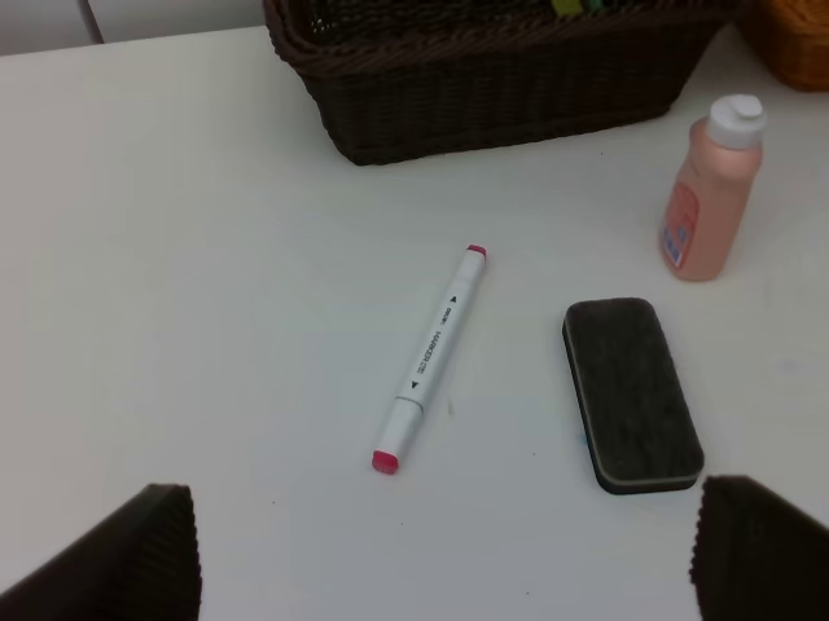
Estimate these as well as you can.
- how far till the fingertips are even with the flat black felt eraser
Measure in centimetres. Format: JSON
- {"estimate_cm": 26.9}
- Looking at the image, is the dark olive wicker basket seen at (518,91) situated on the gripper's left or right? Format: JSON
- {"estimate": "right"}
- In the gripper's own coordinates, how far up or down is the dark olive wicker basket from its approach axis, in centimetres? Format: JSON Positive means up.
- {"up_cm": 0.9}
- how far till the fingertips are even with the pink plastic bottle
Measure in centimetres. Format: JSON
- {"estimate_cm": 31.7}
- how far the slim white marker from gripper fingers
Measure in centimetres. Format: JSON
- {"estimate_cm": 32.6}
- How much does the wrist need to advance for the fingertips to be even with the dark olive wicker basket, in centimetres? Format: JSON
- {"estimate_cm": 42.8}
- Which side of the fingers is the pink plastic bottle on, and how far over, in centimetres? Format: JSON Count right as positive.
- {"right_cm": 15.6}
